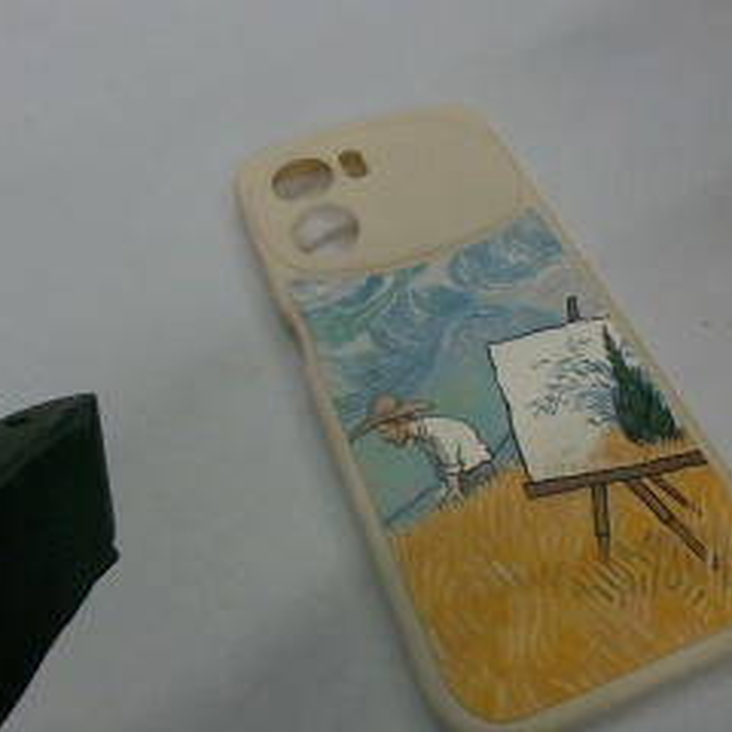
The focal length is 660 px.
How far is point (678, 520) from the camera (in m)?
0.142
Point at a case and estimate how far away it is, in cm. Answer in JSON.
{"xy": [495, 425], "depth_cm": 15.3}
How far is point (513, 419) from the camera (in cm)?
15.4
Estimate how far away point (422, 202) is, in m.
0.190
